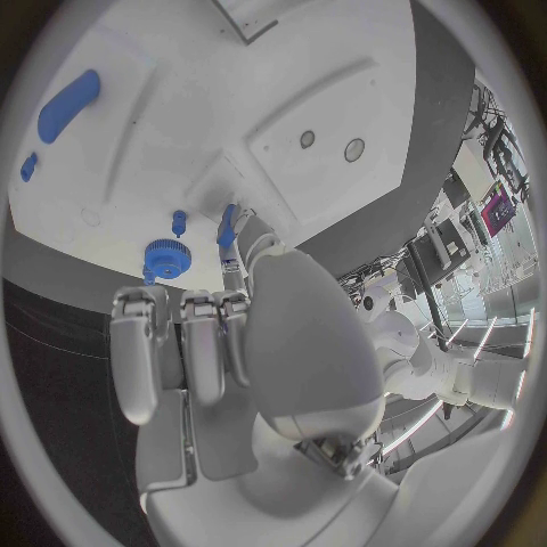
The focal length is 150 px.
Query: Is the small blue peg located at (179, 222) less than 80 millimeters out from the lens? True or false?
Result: False
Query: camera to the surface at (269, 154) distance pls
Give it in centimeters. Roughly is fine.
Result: The camera is 11 centimeters from the surface at (269, 154).
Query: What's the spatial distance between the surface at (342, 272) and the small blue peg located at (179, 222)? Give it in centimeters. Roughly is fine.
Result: Around 45 centimeters.
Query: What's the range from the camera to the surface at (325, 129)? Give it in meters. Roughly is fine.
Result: About 0.10 meters from the camera.
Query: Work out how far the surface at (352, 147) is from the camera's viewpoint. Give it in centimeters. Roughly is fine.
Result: Looks like 11 centimeters.
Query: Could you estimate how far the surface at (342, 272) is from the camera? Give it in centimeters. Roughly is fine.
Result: 45 centimeters.
